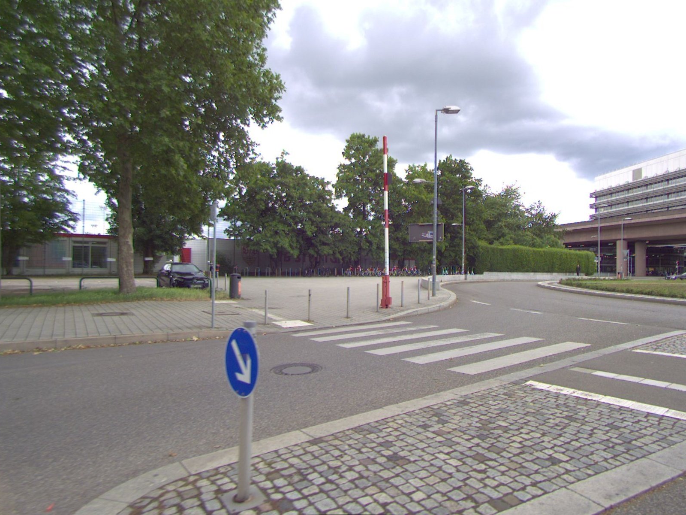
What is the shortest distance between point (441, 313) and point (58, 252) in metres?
34.9

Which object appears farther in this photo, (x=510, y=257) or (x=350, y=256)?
(x=510, y=257)

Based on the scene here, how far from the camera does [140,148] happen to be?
1700cm

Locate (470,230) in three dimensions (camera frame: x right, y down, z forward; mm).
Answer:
(15615, -3133, 51252)

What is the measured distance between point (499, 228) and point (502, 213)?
3607 mm

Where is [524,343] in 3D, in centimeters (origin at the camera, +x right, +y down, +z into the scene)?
(337, 154, 777)

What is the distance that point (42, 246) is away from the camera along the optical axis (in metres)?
33.9

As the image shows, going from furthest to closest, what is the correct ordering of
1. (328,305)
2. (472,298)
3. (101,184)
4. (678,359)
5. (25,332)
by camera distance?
(101,184)
(472,298)
(328,305)
(25,332)
(678,359)

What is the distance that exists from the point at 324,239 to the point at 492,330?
3321 cm

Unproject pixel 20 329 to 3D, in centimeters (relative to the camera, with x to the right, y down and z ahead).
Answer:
(-626, 134, 836)

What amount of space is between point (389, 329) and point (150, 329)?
5.27 m

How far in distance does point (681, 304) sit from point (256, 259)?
1392 inches

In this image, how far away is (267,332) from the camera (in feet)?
32.3

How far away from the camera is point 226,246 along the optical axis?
1663 inches

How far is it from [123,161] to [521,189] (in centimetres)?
6650

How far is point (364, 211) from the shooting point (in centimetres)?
4819

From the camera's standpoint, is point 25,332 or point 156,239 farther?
point 156,239

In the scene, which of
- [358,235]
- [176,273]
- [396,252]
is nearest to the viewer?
[176,273]

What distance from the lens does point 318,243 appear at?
40640 millimetres

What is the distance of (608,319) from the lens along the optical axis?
457 inches

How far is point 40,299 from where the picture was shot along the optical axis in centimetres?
1455

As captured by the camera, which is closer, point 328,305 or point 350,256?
point 328,305

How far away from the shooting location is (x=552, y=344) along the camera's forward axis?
762 cm
